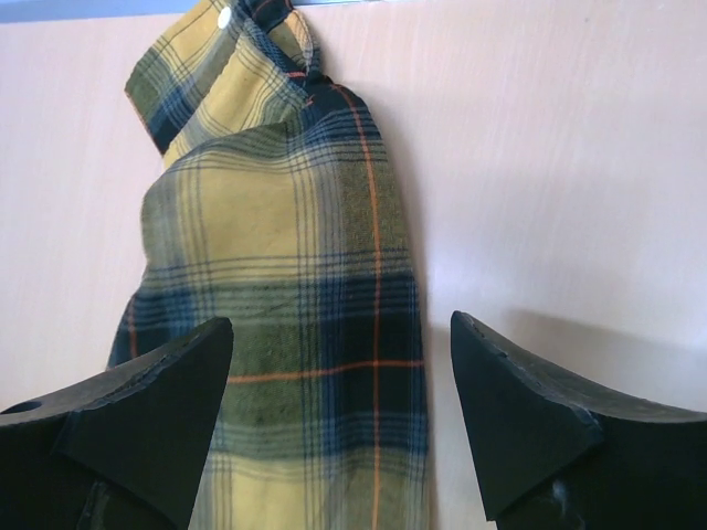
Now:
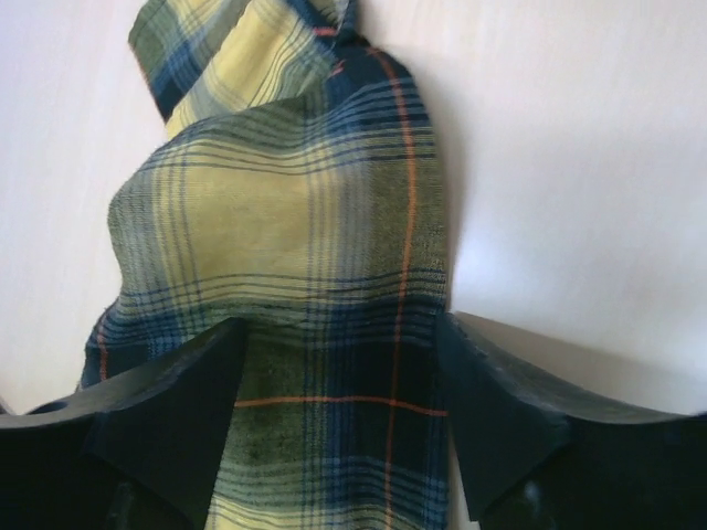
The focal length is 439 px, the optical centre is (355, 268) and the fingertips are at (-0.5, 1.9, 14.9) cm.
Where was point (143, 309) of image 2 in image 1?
[164, 284]
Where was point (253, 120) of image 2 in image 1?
[248, 138]
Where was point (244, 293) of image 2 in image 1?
[246, 276]
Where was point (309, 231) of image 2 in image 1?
[296, 214]
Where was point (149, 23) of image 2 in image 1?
[144, 74]
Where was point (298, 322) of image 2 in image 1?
[292, 299]
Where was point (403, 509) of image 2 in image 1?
[391, 443]
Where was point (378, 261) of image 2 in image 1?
[353, 238]
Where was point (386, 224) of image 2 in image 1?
[355, 208]
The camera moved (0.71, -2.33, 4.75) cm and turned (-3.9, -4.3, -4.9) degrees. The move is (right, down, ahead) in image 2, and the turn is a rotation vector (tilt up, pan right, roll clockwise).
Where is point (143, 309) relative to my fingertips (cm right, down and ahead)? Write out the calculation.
Match in image 1: (164, 284)
Lens distortion: small
Corrected for the turn = (164, 284) rotated by (3.9, 4.3, 4.9) degrees = (202, 240)
Parallax in y = 240 - 309 = -69 px
Pixels from centre = 240 - 268 = -28 px
Depth = (focal length * move down - pixels from centre * move ahead) / parallax = (439 * (-2.33) - (-28) * 4.75) / (-69) = (-1022.87 - (-133)) / (-69) = -889.87 / (-69) = 12.9 cm
Right of the camera = (x - centre x) * depth / focal length = (143 - 355) * 12.9 / 439 = -6.2 cm
Down from the camera = (y - centre y) * depth / focal length = (309 - 268) * 12.9 / 439 = 1.2 cm
From the fingertips = (right, down, depth) - fingertips = (-6.2, 1.2, 12.9) - (-0.5, 1.9, 14.9) = (-5.7, -0.7, -2.0) cm
Between the fingers? no
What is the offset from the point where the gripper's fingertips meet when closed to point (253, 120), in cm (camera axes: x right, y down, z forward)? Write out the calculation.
Match in image 1: (248, 138)
Lens distortion: small
Corrected for the turn = (248, 138) rotated by (3.9, 4.3, 4.9) degrees = (293, 100)
Parallax in x = 293 - 253 = 40 px
Pixels from centre = 293 - 355 = -62 px
Depth = (focal length * move right - pixels from centre * move ahead) / parallax = (439 * 0.71 - (-62) * 4.75) / 40 = (311.69 - (-294.5)) / 40 = 606.19 / 40 = 15.2 cm
Right of the camera = (x - centre x) * depth / focal length = (253 - 355) * 15.2 / 439 = -3.5 cm
Down from the camera = (y - centre y) * depth / focal length = (120 - 268) * 15.2 / 439 = -5.1 cm
From the fingertips = (right, down, depth) - fingertips = (-3.5, -5.1, 15.2) - (-0.5, 1.9, 14.9) = (-3.0, -7.0, 0.3) cm
Between the fingers? no
